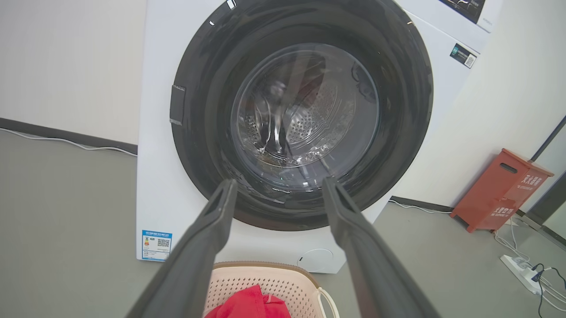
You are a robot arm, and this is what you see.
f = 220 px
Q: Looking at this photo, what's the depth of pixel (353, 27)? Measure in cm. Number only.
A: 31.7
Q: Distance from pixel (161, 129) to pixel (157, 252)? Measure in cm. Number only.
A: 29.9
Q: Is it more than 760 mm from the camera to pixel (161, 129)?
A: No
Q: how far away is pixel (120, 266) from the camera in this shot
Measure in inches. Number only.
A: 19.2
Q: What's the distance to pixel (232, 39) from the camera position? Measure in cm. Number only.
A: 30.0
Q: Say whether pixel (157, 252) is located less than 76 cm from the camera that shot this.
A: Yes
